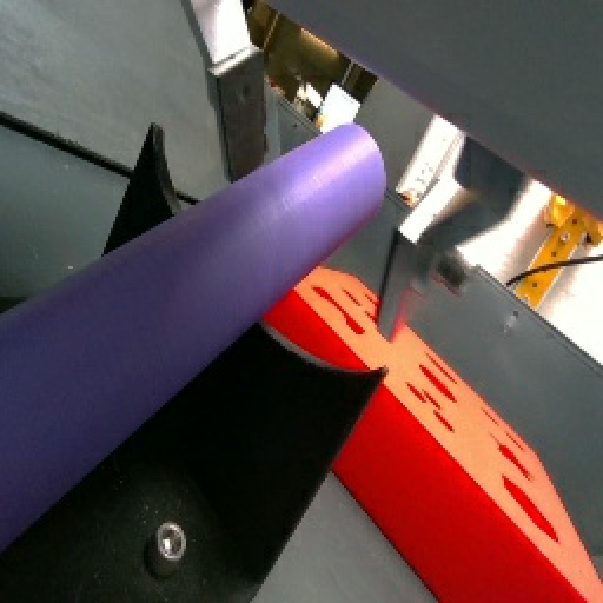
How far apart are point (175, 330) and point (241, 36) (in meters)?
0.099

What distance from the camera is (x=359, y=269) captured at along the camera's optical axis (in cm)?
55.5

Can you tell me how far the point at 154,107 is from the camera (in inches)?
14.97

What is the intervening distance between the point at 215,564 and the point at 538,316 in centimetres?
49.0

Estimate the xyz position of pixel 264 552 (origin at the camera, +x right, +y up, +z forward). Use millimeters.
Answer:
(-10, -62, 120)

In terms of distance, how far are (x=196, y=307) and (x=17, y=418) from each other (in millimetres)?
39

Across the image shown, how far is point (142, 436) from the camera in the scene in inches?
5.19

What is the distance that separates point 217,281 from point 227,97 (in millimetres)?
73

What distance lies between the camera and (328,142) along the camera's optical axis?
13.2 cm

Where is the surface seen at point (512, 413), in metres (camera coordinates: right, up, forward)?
(0.273, -0.105, 0.457)

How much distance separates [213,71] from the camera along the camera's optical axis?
5.38 inches

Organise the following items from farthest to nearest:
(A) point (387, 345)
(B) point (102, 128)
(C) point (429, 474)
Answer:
(B) point (102, 128)
(A) point (387, 345)
(C) point (429, 474)

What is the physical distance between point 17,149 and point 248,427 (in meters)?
0.239

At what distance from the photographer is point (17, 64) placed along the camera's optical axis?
26.5 centimetres

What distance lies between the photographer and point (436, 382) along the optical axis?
308mm

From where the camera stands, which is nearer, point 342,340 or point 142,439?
point 142,439

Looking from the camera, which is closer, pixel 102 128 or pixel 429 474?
pixel 429 474

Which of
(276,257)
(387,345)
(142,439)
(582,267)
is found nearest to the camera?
(276,257)

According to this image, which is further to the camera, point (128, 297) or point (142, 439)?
point (142, 439)

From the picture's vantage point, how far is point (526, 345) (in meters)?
0.465

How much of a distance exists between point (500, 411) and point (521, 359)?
5.7 cm

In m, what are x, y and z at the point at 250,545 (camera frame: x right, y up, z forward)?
(-0.015, -0.061, 0.122)

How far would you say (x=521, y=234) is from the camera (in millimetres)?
563
